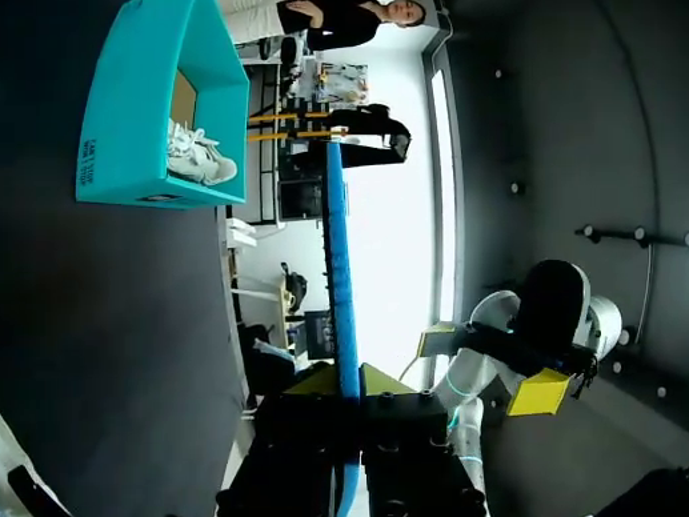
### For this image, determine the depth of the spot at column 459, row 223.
2.93 m

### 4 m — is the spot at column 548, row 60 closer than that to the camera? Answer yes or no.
yes

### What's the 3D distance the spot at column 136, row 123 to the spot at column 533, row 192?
3.19 m

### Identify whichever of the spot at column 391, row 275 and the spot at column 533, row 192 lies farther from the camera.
the spot at column 391, row 275

